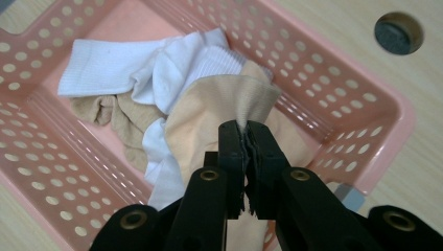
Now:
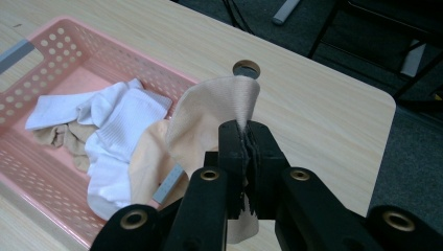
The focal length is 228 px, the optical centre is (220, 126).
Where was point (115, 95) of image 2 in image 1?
[188, 58]
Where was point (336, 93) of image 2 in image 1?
out of view
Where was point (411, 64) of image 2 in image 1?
out of view
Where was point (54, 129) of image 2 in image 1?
[98, 100]
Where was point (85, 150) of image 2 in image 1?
[143, 144]
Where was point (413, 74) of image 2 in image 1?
out of view
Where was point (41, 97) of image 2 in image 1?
[76, 42]
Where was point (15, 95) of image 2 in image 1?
[40, 38]
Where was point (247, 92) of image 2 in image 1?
moved
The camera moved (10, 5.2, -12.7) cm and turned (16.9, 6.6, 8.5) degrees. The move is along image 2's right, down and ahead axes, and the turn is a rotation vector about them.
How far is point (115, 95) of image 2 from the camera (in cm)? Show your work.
Same point in image 1: (188, 58)
Lens distortion: small
Corrected for the turn = (188, 58) rotated by (-16.9, -6.6, -8.5) degrees = (158, 133)
Shift in x = 158 - 115 = 43 px
Pixels from centre = 158 - 220 = -62 px
Depth = (focal length * move right - pixels from centre * move ahead) / shift = (228 * 10 - (-62) * (-12.7)) / 43 = (2280 - 787.4) / 43 = 1492.6 / 43 = 34.7 cm
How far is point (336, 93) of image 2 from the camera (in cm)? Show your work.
Same point in image 1: out of view, so can't triangulate
Depth: about 38.6 cm
